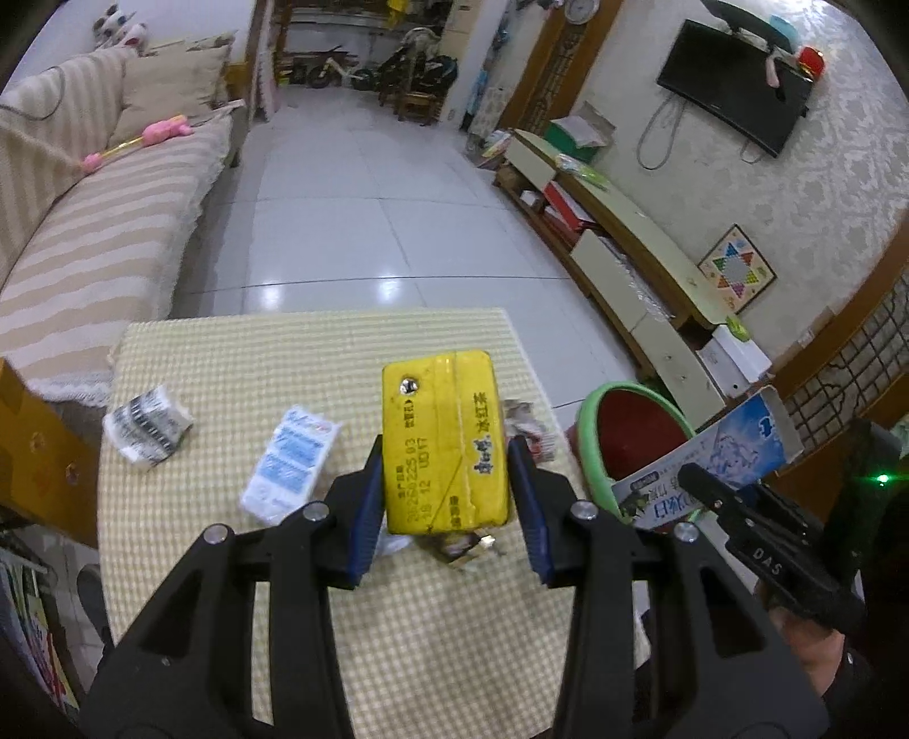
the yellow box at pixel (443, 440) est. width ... 4 centimeters
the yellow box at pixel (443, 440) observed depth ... 10 centimeters
